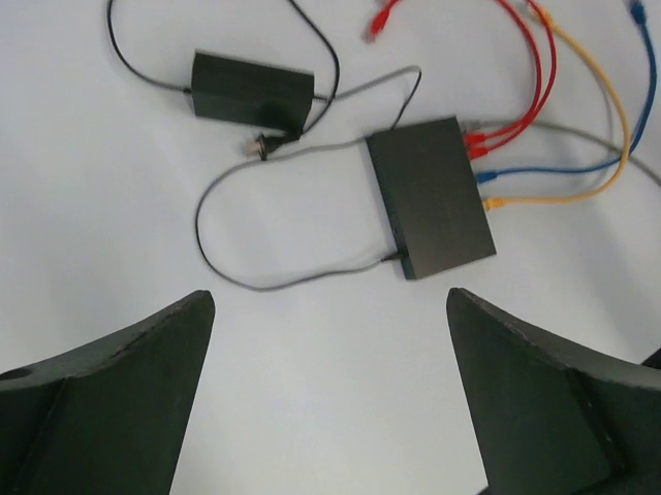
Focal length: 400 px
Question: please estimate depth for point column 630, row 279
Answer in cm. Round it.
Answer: ~50 cm

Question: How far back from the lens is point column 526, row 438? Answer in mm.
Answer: ~90 mm

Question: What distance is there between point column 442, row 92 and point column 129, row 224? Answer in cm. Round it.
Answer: ~36 cm

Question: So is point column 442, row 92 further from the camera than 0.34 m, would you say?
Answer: yes

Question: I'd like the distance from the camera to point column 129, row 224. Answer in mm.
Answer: ~383 mm

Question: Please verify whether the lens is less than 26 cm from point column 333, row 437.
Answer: no

